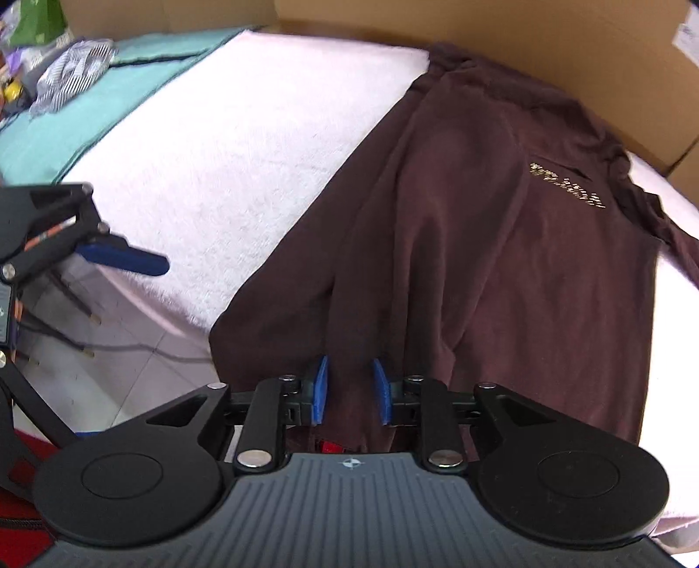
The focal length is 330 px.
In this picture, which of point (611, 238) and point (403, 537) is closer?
point (403, 537)

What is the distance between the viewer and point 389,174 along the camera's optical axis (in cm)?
20.9

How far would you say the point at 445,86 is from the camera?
26.8 centimetres

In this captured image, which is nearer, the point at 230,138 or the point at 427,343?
the point at 427,343

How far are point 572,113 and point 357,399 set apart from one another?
37.3 centimetres

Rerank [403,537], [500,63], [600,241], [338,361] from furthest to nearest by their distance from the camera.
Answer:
[500,63] > [600,241] > [338,361] > [403,537]

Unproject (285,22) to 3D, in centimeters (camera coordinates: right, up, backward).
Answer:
(-10.6, 41.5, -36.8)

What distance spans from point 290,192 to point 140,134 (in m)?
0.223

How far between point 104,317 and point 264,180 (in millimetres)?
1086

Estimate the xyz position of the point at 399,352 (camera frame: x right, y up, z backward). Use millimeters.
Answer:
(20, -28, -144)

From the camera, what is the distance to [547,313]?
7.03 inches

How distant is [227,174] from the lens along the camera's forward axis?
24.2cm

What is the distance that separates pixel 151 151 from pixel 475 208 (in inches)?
12.02

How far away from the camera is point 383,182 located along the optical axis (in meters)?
0.205

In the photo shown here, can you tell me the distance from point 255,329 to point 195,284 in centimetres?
6.3

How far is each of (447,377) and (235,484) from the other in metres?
0.115

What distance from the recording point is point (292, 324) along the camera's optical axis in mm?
164

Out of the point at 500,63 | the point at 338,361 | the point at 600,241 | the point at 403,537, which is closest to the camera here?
the point at 403,537

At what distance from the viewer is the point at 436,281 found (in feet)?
0.555

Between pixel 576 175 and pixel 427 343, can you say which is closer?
pixel 427 343

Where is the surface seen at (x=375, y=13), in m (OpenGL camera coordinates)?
(0.027, 0.365, -0.313)

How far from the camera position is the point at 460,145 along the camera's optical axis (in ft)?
0.745

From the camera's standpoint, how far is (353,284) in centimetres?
17.0
